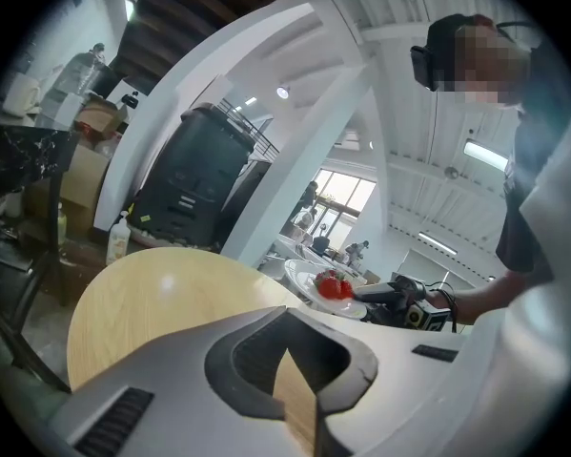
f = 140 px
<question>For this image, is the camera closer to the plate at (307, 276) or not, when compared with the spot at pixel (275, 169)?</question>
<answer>yes</answer>
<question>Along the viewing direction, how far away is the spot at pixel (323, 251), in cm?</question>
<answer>307.2 centimeters from the camera.</answer>
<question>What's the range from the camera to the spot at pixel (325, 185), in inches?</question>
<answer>225.0 inches, roughly.</answer>
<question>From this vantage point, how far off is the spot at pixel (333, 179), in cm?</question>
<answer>Somewhere near 557.4 centimeters.</answer>
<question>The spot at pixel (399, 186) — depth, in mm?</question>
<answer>2277 millimeters from the camera.</answer>
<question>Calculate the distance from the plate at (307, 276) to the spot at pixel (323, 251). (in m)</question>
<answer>I get 2.985 meters.</answer>
